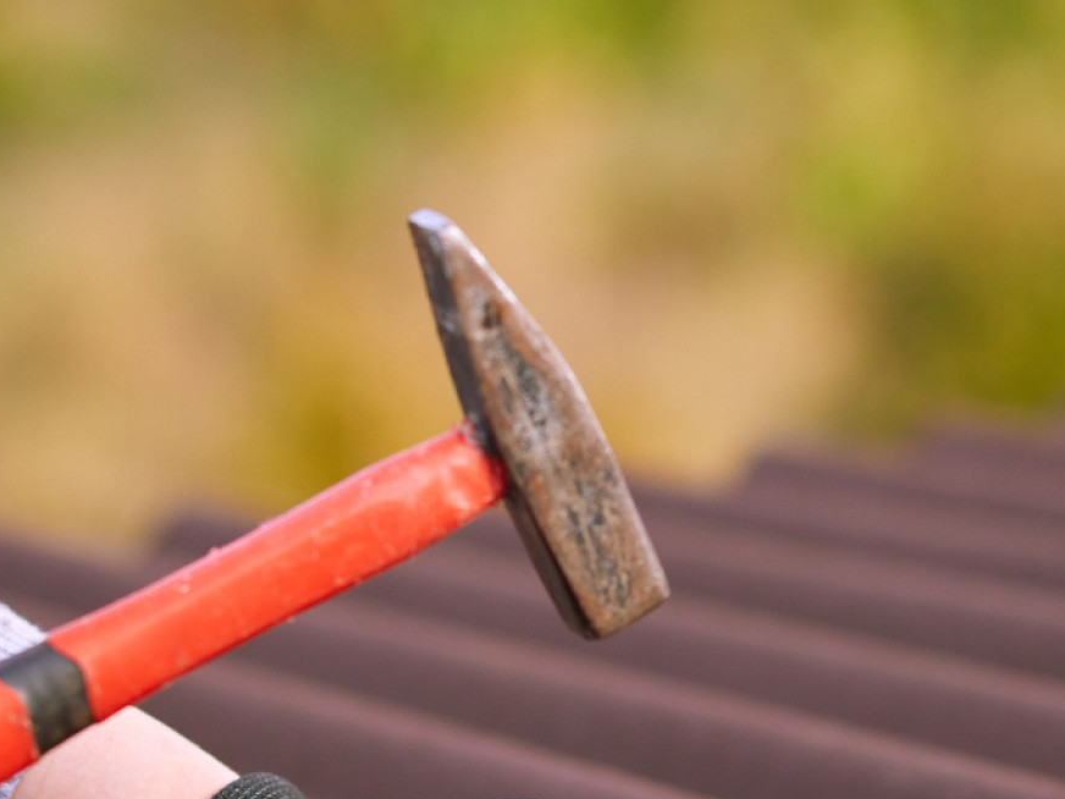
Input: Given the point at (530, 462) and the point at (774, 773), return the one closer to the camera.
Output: The point at (530, 462)
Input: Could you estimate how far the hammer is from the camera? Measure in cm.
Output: 65.6 centimeters
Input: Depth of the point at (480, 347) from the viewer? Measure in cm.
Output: 65.5 centimeters
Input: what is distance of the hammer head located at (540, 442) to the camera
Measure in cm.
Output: 66.7 centimeters
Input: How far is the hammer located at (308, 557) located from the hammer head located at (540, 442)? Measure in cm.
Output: 7.0 centimeters
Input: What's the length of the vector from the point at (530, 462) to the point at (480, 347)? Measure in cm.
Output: 3.4 centimeters
